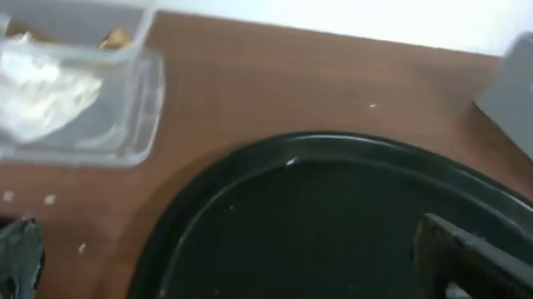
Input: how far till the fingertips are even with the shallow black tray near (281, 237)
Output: 13.7 cm
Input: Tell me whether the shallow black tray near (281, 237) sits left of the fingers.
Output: no
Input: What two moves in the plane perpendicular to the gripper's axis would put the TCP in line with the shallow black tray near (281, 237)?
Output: 3.7 cm right; 14.0 cm down
